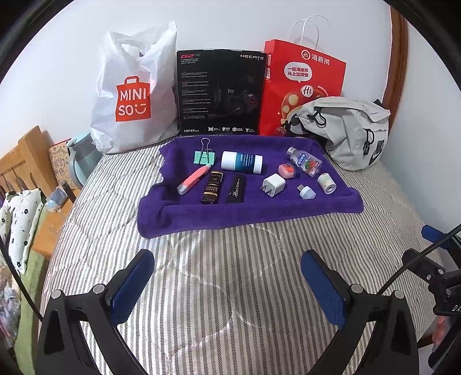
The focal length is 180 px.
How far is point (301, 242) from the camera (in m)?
0.24
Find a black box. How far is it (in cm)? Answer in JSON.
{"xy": [219, 84], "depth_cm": 35.4}
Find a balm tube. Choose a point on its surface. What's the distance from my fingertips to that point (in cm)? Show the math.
Where the fingertips would meet: at (227, 246), depth ≈ 13.1 cm
Balm tube: at (245, 163), depth ≈ 31.5 cm
Forward = object depth − fingertip depth = 31.5 − 13.1 = 18.4 cm
Right of the fingertips ≈ 3.2 cm
Down from the fingertips ≈ -10.1 cm
Straight-line distance = √(forward² + right² + down²) = √(18.4² + 3.2² + (-10.1)²) = 21.2 cm
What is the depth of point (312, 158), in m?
0.33
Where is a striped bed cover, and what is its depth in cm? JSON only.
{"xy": [228, 302], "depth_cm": 18.2}
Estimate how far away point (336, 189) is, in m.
0.30
